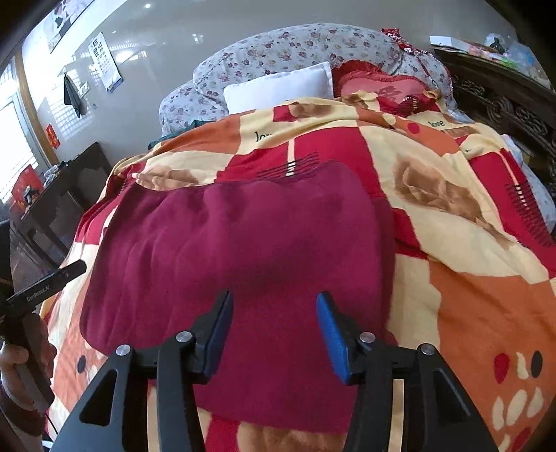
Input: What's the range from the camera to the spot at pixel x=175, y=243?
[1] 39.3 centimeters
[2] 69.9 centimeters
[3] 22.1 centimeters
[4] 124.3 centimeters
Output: 3
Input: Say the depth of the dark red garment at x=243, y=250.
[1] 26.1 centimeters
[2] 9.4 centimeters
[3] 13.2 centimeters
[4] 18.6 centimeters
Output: 4
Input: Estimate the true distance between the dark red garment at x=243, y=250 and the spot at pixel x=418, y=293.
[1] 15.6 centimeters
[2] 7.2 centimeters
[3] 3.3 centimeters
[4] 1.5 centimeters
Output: 1
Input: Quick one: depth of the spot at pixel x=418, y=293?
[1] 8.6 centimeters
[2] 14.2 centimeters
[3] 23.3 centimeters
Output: 2
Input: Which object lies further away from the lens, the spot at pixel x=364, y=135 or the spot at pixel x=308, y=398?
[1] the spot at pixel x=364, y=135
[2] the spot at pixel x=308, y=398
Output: 1
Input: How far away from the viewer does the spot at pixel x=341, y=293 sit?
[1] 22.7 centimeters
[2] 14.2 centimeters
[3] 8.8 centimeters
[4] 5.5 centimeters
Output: 2
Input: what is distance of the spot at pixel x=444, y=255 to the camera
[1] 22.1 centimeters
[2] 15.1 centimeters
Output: 2
